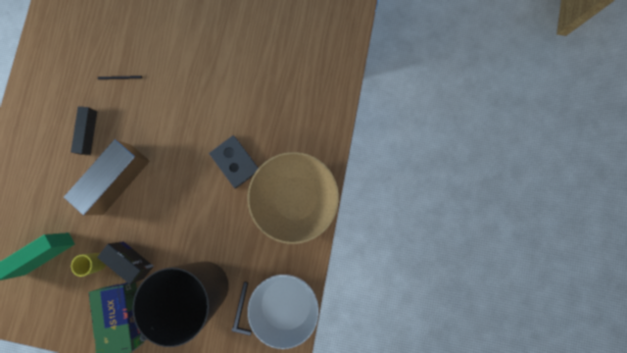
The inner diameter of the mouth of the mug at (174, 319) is 0.094 metres.
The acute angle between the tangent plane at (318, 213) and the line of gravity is 55°.
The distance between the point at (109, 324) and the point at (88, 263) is 0.107 metres.
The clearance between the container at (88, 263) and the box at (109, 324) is 0.025 metres.
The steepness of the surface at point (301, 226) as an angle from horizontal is 35°.
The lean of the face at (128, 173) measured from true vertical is 0°.
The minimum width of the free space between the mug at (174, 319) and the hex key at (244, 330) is 0.021 metres.
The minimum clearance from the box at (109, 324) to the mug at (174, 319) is 0.048 metres.
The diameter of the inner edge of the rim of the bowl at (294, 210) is 0.131 metres.
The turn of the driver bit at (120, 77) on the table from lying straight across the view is 1°.
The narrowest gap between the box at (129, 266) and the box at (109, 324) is 0.010 metres.
